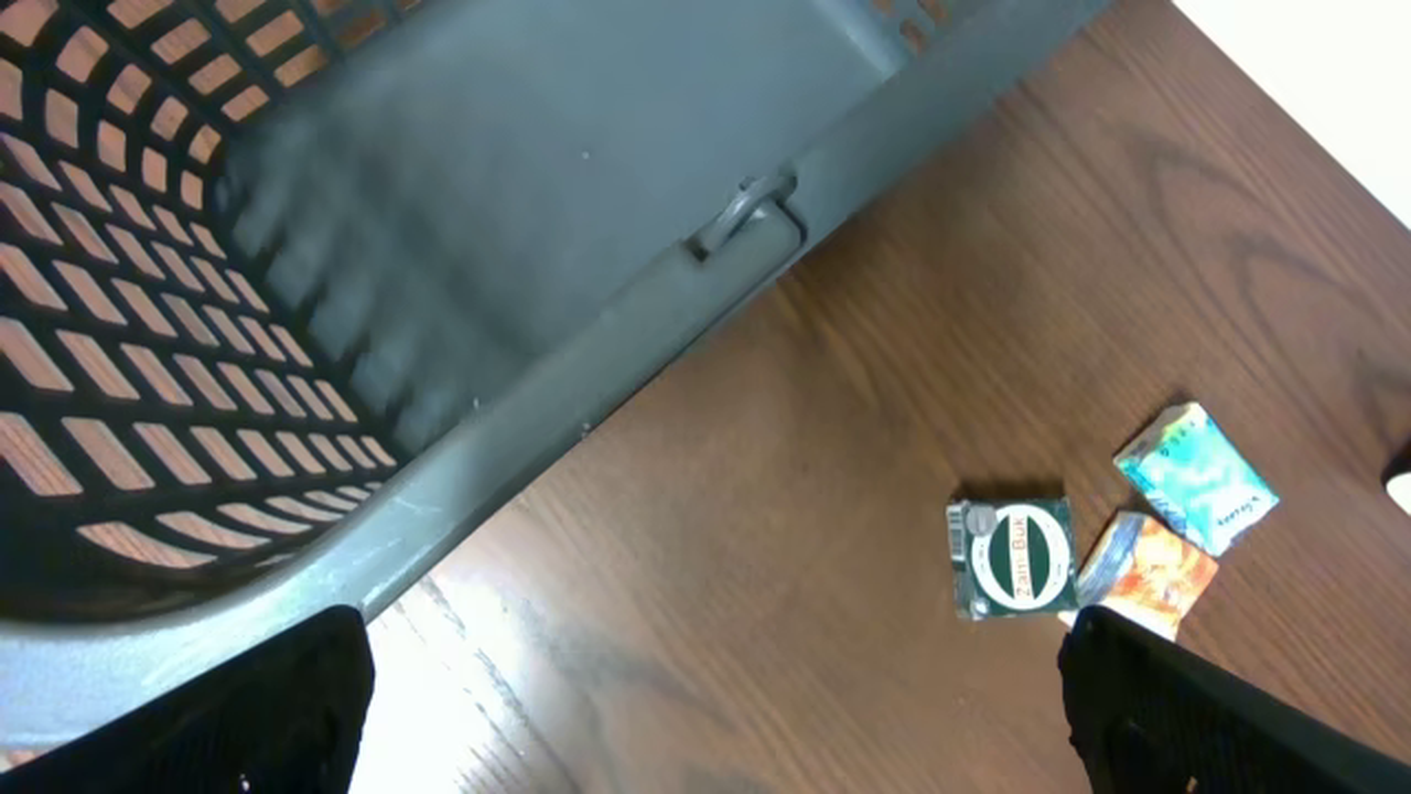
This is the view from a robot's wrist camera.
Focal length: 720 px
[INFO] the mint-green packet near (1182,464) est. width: 51 millimetres
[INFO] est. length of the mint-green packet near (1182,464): 74 millimetres
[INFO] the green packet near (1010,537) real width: 66 millimetres
